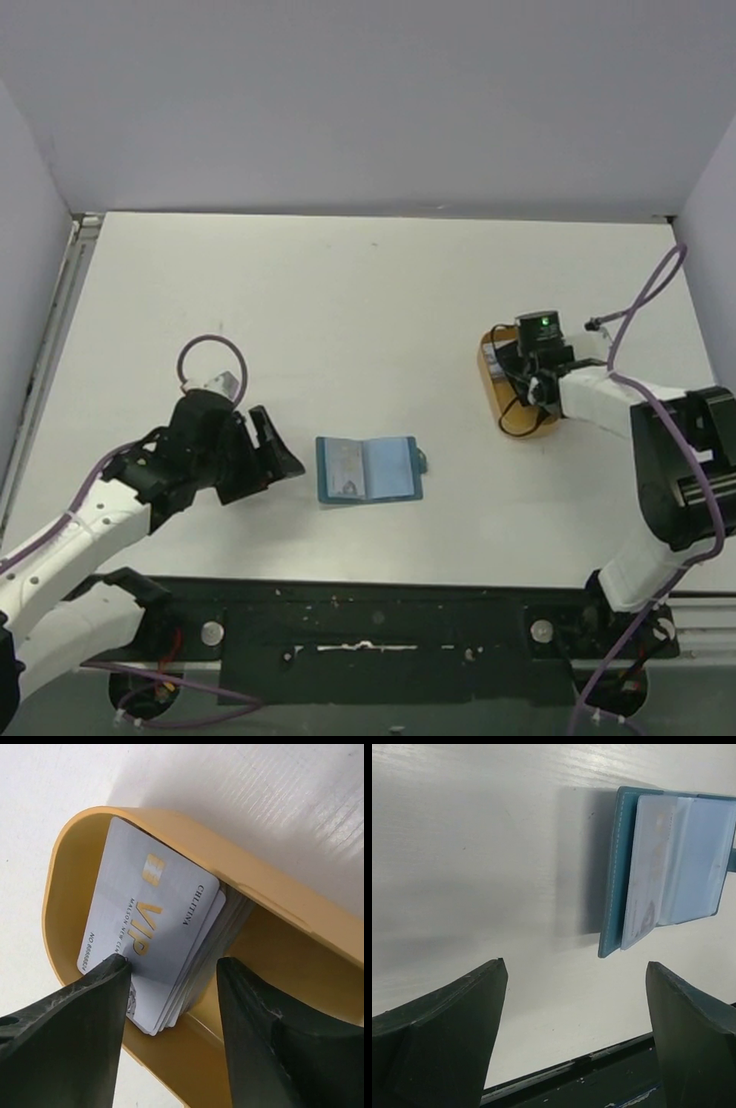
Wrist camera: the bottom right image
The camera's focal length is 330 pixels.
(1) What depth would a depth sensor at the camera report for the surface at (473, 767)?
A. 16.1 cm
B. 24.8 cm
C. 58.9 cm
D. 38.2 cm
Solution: A.
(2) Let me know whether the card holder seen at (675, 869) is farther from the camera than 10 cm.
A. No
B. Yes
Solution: B.
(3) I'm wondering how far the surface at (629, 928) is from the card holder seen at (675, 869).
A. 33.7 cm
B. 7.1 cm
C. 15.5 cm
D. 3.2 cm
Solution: B.
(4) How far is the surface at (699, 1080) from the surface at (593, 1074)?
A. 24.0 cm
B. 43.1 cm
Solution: A.
